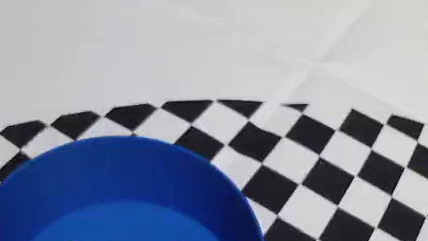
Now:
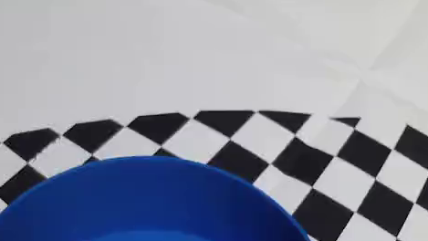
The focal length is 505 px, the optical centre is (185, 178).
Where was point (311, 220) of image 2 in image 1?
[260, 191]
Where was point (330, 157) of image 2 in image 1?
[279, 138]
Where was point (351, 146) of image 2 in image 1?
[299, 128]
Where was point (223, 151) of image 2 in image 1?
[185, 134]
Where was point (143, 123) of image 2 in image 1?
[118, 114]
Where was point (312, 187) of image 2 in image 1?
[262, 164]
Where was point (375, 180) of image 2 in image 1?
[319, 157]
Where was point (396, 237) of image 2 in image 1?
[337, 206]
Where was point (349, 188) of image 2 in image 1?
[295, 164]
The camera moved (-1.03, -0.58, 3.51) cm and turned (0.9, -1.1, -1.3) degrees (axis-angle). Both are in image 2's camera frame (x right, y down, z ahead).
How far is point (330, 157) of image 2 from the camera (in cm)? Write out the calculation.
In image 1: (279, 138)
Lens distortion: too large to triangulate
Depth by eye ≈ 20.1 cm
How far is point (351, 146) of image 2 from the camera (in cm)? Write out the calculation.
In image 1: (299, 128)
Lens distortion: too large to triangulate
Depth by eye ≈ 20.4 cm
